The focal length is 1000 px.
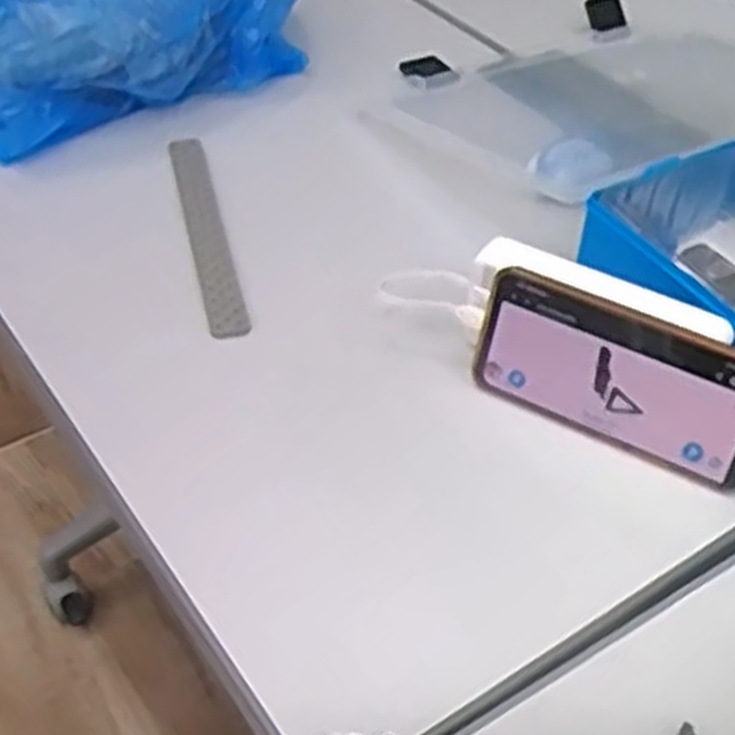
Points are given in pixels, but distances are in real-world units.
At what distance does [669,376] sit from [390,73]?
422mm

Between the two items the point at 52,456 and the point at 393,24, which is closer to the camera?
the point at 393,24

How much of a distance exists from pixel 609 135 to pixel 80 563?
79.5 cm

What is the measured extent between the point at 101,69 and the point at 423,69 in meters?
0.264

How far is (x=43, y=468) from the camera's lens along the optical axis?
1325mm

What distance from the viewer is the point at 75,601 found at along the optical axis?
112.8cm

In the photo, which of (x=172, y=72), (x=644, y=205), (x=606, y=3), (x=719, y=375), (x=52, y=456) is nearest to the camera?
(x=719, y=375)

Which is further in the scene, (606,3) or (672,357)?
(606,3)

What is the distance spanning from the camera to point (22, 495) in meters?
1.289

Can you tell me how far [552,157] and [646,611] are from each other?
36.0 cm

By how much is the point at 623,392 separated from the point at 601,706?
0.172 metres

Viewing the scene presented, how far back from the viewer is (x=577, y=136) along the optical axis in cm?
73.4

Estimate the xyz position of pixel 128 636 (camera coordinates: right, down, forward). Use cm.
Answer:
(-27.9, 31.5, 116.6)

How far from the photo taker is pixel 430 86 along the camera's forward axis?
840mm

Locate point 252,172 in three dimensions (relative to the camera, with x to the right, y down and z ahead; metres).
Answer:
(-0.090, -0.152, 0.797)

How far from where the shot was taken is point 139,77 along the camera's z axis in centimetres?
76.3

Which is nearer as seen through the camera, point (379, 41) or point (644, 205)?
point (644, 205)

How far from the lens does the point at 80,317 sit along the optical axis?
0.792 meters

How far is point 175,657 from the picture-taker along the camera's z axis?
1.152 metres

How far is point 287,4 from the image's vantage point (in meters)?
0.832

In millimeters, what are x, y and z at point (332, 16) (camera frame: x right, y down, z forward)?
(-29, -293, 853)

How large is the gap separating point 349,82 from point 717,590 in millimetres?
520

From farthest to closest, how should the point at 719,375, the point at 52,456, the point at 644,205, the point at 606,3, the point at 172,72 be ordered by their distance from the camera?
the point at 52,456 > the point at 606,3 > the point at 172,72 > the point at 644,205 > the point at 719,375
